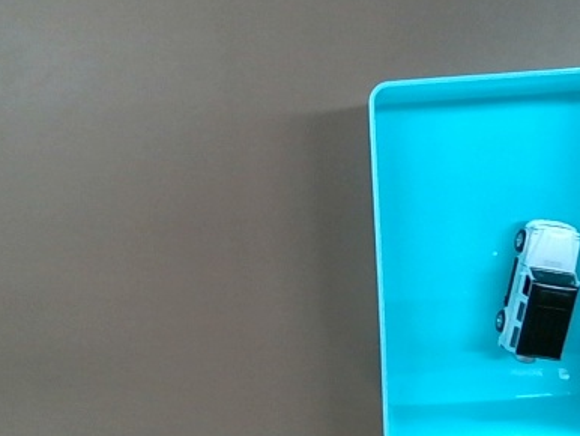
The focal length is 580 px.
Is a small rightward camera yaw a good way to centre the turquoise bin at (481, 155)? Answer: yes
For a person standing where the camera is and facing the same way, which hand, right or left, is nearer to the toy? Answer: right
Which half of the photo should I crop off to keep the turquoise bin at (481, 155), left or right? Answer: left
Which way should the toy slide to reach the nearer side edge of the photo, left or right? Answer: right
